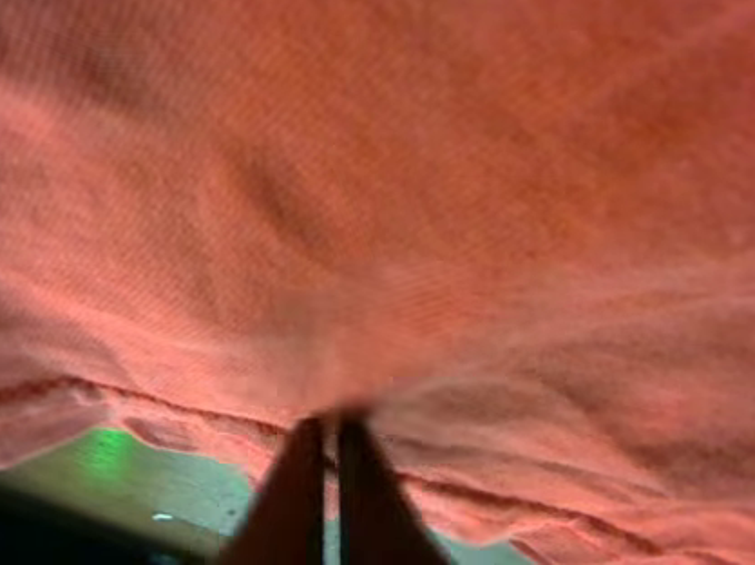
Horizontally, the red cloth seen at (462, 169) is offset from the gripper to the right.
